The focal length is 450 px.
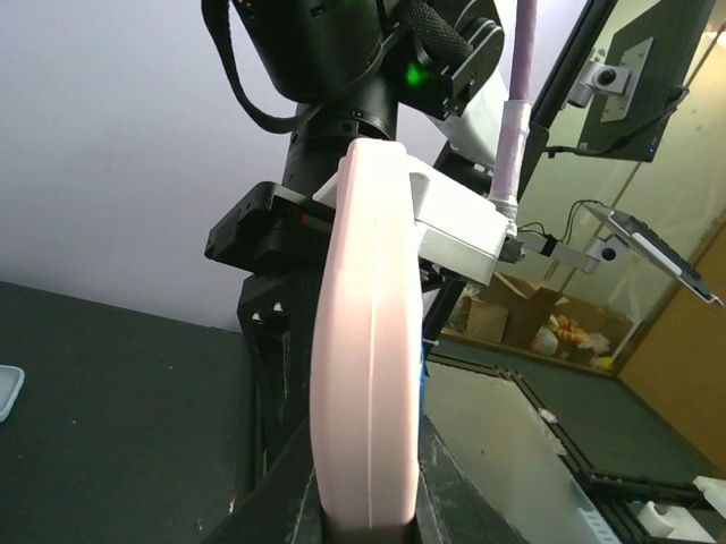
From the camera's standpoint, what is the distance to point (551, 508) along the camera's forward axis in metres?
0.632

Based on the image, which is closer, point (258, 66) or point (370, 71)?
point (370, 71)

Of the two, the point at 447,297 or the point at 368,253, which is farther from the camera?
the point at 447,297

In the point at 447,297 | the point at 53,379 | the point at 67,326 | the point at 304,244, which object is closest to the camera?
the point at 304,244

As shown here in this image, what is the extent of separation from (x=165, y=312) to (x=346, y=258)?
0.717 meters

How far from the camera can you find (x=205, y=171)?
0.641m

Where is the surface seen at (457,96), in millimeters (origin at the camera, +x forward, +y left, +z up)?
(250, -53, 101)

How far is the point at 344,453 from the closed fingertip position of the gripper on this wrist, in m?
0.039

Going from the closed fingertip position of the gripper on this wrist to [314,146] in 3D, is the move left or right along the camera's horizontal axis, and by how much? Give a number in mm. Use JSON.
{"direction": "left", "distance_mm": 25}

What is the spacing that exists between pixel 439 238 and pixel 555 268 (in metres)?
3.238

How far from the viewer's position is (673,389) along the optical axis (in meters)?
3.086

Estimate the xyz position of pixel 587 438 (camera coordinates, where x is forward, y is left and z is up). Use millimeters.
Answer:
(2426, -1224, -897)

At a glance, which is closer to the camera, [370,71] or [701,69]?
[370,71]

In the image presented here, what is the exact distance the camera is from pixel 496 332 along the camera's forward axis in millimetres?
3178

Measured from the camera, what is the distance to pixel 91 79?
1.864 feet

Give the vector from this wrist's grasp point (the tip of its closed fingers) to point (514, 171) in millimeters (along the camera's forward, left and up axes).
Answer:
(65, -54, 71)

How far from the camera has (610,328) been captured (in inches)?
133.82

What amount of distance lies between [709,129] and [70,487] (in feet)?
11.522

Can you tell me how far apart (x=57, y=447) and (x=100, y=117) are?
1.357 feet

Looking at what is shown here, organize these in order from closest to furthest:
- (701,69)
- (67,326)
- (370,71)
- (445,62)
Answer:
(370,71)
(445,62)
(67,326)
(701,69)

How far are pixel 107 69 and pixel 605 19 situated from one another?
714mm

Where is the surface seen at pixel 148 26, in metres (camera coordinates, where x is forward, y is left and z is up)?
(0.559, 0.275, 0.316)

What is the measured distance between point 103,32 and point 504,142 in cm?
60.0

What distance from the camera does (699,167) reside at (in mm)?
2808

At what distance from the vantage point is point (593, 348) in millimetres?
3442

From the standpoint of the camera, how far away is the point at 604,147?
0.683 metres

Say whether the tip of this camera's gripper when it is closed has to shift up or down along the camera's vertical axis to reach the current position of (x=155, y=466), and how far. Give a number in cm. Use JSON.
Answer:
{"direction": "down", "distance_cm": 16.2}
